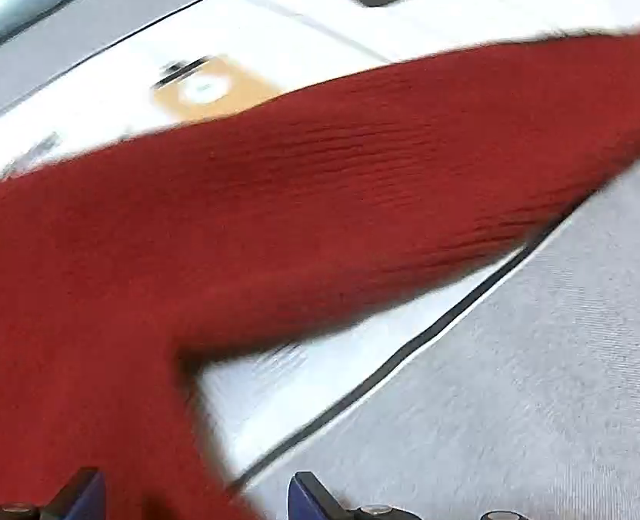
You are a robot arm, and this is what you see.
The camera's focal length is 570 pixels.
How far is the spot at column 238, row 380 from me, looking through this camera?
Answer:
229 mm
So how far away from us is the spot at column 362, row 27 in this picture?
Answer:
388 mm
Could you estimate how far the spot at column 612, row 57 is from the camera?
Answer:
348 mm
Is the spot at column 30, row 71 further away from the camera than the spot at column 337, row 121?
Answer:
yes
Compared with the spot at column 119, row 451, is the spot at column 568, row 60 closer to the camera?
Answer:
no
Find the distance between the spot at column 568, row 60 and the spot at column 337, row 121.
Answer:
176 mm
